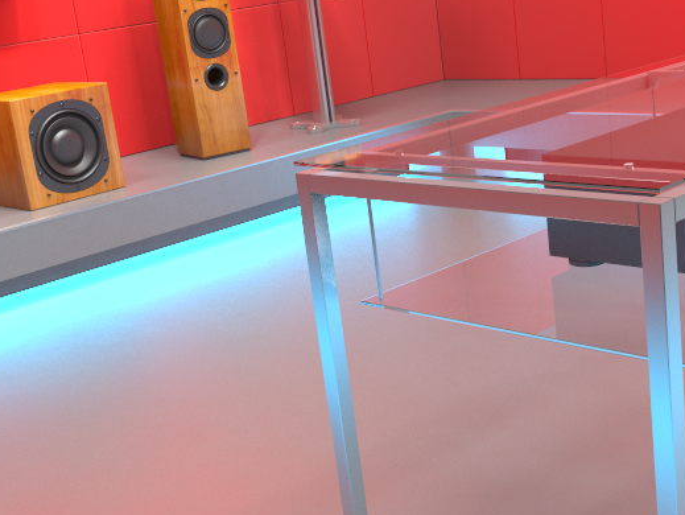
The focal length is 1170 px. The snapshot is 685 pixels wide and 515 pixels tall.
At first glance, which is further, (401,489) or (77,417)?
(77,417)

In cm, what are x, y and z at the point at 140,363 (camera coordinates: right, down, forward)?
(-51, 27, 299)

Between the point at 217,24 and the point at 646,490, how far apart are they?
2.85 m

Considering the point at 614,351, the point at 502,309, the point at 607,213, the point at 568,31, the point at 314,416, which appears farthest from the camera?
the point at 568,31

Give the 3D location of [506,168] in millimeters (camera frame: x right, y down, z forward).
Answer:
(182, -99, 1300)

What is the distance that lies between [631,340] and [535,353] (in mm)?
1376

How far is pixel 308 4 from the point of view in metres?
4.68

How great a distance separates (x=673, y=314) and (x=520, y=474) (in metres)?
1.00

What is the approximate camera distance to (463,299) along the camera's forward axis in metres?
1.56

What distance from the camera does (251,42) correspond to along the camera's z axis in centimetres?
512

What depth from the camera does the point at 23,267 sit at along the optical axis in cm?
365

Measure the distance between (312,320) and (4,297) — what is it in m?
1.20

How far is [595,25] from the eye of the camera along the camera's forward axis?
5178 millimetres

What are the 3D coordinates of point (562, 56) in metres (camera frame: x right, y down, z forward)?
(1.01, -0.92, 5.35)

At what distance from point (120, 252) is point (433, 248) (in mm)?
1133

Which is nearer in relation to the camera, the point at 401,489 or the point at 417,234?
the point at 401,489

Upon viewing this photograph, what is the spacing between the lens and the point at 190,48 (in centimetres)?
431

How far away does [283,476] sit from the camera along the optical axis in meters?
2.23

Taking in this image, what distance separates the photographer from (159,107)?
191 inches

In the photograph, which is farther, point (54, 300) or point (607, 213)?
point (54, 300)

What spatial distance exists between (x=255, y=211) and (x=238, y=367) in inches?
66.2

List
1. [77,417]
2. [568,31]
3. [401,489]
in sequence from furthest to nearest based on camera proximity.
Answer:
1. [568,31]
2. [77,417]
3. [401,489]

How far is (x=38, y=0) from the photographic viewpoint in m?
4.45
